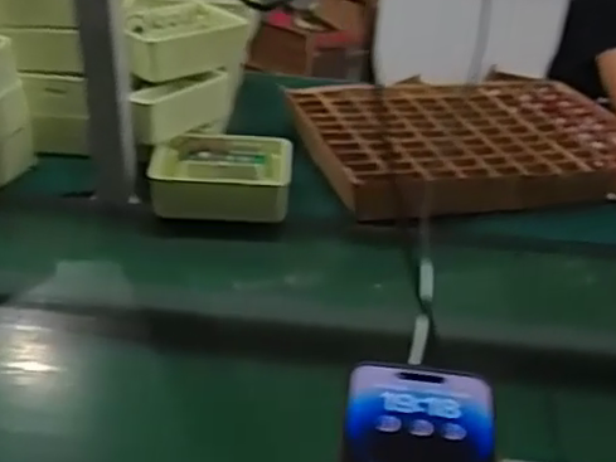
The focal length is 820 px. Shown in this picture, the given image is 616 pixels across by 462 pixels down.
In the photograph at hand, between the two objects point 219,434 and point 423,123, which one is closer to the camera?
point 219,434

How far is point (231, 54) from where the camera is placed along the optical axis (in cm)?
103.6

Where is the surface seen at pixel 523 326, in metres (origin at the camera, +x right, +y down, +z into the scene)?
(0.226, 0.101, 0.858)

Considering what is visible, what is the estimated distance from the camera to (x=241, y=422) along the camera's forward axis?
0.678 m

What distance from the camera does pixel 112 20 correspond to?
2.664ft

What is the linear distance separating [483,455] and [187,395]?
1.151 ft

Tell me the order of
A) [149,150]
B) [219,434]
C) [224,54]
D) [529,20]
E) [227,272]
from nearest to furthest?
[219,434] < [227,272] < [149,150] < [224,54] < [529,20]

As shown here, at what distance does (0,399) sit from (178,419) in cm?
15.1

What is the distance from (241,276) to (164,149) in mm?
199

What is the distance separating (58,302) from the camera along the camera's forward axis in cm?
74.6

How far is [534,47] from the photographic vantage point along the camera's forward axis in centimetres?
218.0

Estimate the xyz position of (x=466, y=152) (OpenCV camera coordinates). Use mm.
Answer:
(182, -88, 952)

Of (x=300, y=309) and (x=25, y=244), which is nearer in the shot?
(x=300, y=309)

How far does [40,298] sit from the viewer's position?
0.752 m

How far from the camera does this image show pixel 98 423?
0.687 meters

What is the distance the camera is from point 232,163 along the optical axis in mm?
916

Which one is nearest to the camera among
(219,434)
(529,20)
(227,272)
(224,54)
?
(219,434)

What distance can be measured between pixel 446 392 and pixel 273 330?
0.940 feet

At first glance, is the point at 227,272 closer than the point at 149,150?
Yes

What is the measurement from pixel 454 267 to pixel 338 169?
163mm

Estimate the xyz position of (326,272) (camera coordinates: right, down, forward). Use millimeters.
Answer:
(18, 41, 803)

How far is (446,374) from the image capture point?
43.7 cm

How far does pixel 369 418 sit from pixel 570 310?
1.624ft
